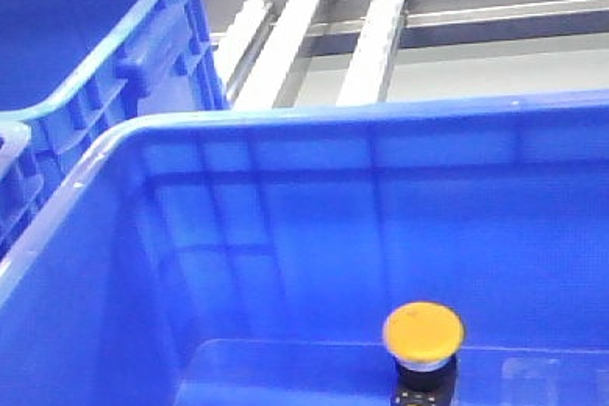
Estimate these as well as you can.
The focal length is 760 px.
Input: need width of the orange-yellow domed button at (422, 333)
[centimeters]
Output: 3.7 centimeters
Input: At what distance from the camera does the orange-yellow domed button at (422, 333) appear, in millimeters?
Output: 360 millimeters
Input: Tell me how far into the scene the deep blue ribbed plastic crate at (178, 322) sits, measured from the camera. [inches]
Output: 18.0 inches
